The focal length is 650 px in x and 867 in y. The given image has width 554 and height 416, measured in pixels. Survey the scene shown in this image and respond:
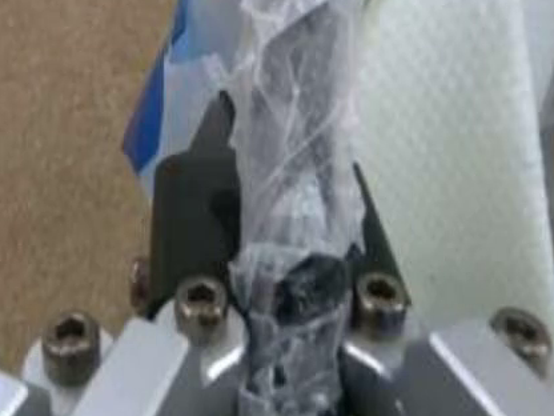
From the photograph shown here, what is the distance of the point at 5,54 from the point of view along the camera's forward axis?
1.360ft

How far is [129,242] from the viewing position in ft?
1.343

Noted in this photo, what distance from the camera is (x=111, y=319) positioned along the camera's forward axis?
396 millimetres

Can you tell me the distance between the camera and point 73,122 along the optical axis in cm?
41.9

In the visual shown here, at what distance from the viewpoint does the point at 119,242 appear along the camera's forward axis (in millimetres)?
408

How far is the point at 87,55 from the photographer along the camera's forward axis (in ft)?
1.425

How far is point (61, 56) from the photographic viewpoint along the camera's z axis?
42.7 centimetres

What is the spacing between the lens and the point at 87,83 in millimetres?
429

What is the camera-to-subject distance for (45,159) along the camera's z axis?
0.406m
